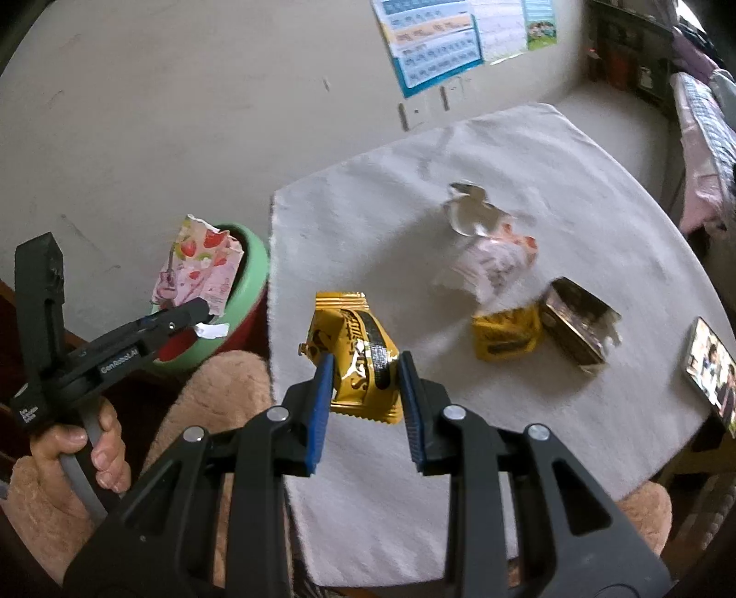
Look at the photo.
Let me know whether point (582,231) is farther from the camera than 10cm. Return a boolean. True
If I'm looking through this camera, how far away is point (228,159)? Roughly is fine. 46cm.
What's the distance to point (240,385) from the camera position? Roughly is fine. 24cm.
Estimate the distance between the camera and point (255,491). Roughly is fine. 5cm.
Find the distance between point (263,163) and the camera. Roughly is fine. 52cm.
